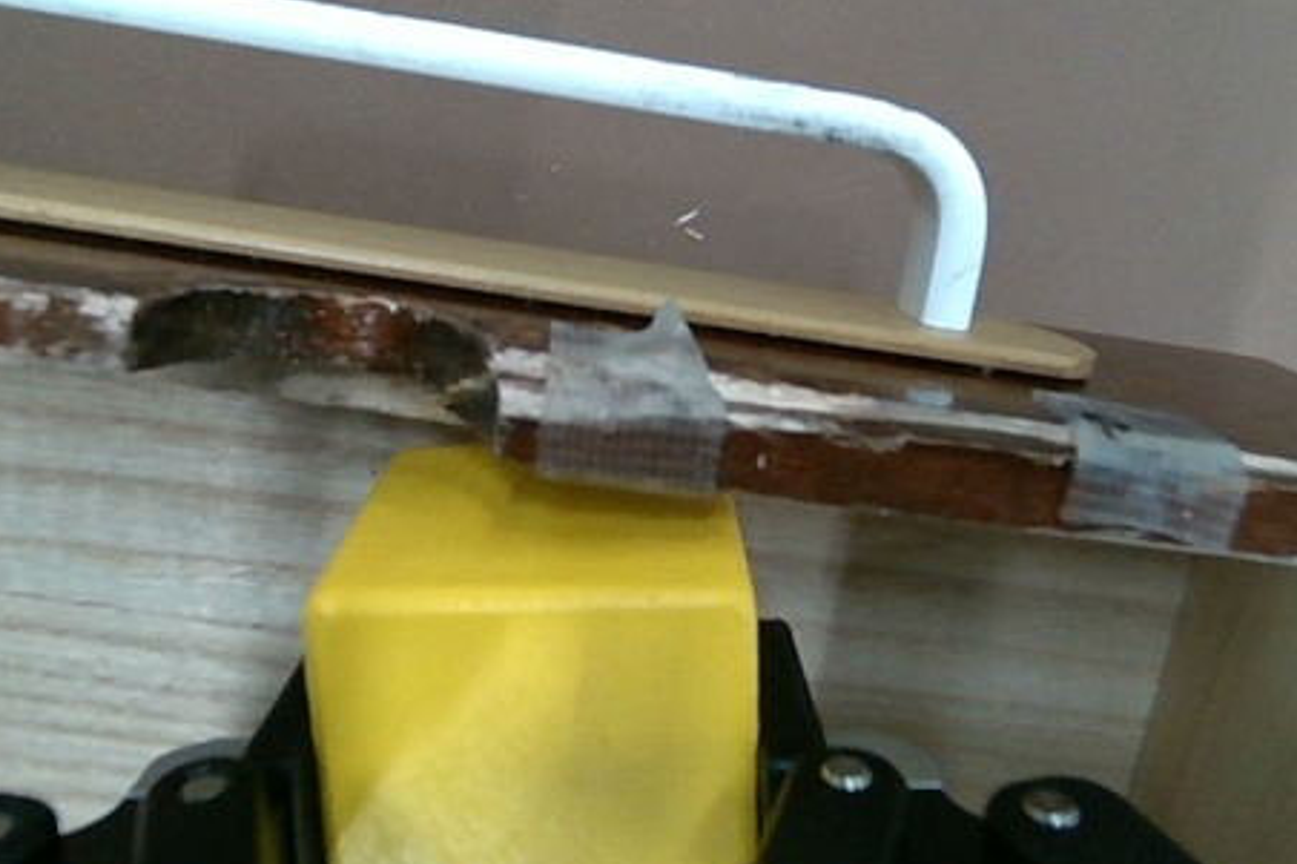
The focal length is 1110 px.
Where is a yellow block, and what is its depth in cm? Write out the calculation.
Location: (535, 687)
Endpoints: (314, 700), (756, 700)
Span in pixels = 756 − 314 = 442 px
True span ≈ 5.0 cm
Distance = focal length × true span ÷ span in pixels = 1110 × 5.0 ÷ 442 = 12.6 cm
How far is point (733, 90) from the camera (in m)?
0.152
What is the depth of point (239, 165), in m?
0.298
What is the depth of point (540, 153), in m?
0.302
